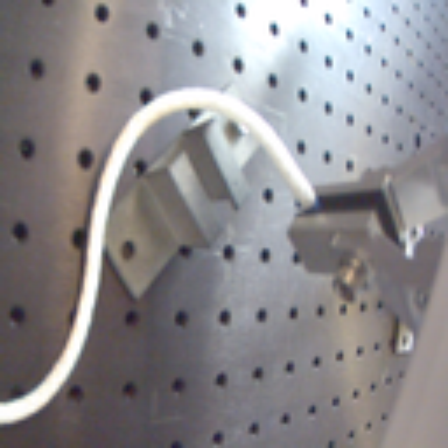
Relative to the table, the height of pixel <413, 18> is 0.000 m.
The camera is 0.148 m above the table.
